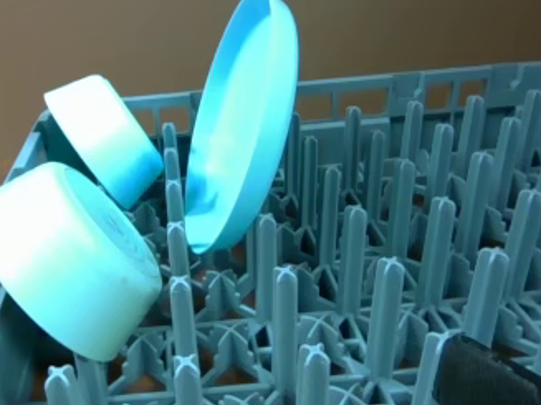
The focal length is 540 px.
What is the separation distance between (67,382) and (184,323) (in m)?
0.073

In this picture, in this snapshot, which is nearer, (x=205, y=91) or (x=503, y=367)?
(x=503, y=367)

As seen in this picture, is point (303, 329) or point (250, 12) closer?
point (303, 329)

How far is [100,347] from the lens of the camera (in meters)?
0.269

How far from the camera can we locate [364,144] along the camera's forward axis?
1.733 feet

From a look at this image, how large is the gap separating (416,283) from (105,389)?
8.75 inches

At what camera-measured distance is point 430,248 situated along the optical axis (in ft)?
1.174

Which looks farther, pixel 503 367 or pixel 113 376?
pixel 113 376

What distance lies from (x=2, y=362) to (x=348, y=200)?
0.314 meters

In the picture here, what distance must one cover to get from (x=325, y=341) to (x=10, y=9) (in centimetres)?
45.8

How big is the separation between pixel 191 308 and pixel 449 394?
197mm

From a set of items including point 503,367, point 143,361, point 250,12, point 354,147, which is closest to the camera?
point 503,367

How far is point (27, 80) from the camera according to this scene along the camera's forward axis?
0.561 metres

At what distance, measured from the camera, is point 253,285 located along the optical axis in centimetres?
38.6

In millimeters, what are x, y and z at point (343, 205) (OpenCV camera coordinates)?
(61, 2, 485)

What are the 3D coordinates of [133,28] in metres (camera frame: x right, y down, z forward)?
(-0.147, -0.187, 0.551)

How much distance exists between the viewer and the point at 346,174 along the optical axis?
51.6cm

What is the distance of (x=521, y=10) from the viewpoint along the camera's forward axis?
1.978 ft

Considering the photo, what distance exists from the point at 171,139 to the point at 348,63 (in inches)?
9.31

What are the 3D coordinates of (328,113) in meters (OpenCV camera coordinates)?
(0.054, -0.087, 0.534)

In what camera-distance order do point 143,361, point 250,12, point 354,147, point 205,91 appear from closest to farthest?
point 143,361
point 250,12
point 205,91
point 354,147

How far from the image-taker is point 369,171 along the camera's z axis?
491 mm

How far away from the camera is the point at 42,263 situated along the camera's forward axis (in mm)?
246
